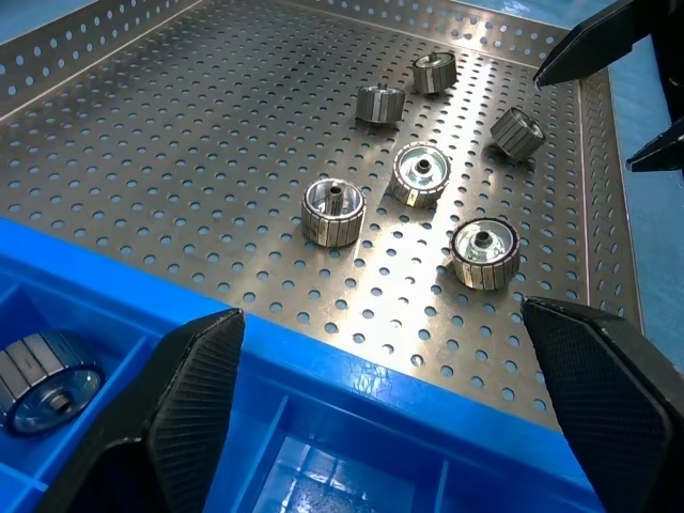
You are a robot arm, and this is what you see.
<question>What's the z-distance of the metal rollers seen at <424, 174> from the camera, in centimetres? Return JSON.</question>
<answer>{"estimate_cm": 26.2}</answer>
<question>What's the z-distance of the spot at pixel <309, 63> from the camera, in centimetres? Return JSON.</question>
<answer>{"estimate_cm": 37.0}</answer>
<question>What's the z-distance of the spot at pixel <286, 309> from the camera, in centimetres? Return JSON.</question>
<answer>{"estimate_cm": 21.4}</answer>
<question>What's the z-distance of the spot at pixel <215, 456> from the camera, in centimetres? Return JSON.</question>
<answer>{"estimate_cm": 8.1}</answer>
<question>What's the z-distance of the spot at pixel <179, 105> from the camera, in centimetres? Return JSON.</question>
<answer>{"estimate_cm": 31.4}</answer>
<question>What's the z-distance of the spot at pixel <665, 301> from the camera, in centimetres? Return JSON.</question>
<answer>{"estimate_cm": 25.0}</answer>
